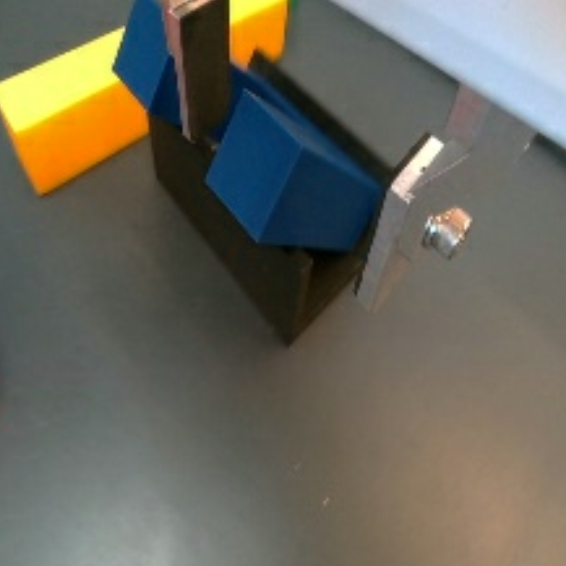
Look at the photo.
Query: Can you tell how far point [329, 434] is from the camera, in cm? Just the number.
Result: 19.2
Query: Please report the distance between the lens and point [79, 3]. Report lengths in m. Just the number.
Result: 0.330
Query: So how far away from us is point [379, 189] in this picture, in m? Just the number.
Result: 0.221
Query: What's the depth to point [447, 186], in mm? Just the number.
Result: 104
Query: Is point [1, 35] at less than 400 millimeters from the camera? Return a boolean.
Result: True
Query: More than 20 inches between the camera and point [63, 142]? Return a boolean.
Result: False
